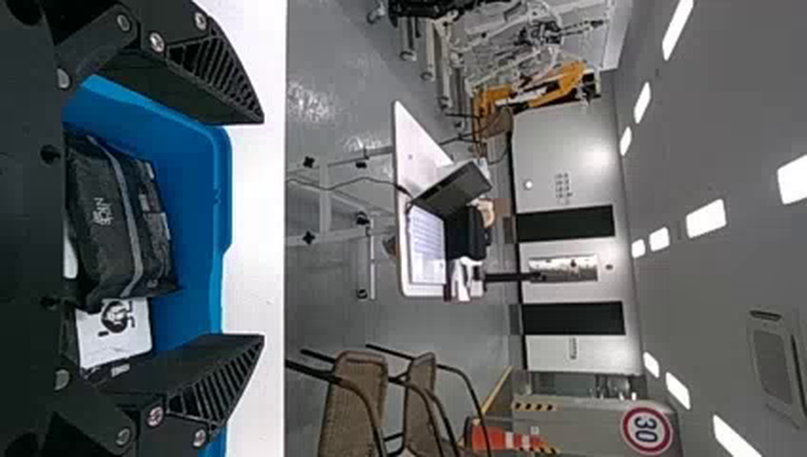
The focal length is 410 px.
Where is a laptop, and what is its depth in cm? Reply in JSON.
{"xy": [453, 193], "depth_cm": 135.5}
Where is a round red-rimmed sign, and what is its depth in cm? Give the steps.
Position in the image: (646, 429)
Endpoints: (623, 431), (672, 431)
Apparent span = 672 - 623 = 49 px
Actual span ~ 45.4 cm
Depth = focal length * actual span / apparent span = 410 * 45.4 / 49 = 379.9 cm
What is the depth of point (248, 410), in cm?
49.8
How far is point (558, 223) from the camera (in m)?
8.418
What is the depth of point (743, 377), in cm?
396.6
